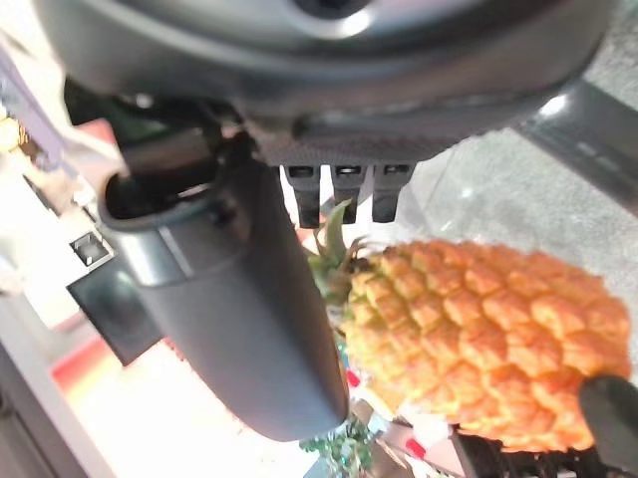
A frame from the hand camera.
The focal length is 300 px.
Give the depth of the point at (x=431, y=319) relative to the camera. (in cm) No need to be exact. 15 cm from the camera.
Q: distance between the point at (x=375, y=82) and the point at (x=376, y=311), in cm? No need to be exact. That's roughly 13 cm.
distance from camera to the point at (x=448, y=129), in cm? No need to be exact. 6 cm.
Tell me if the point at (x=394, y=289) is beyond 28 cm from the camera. Nope.
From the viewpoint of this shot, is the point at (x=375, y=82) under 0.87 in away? Nope.
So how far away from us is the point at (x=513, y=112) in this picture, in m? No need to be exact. Depth: 0.05 m.
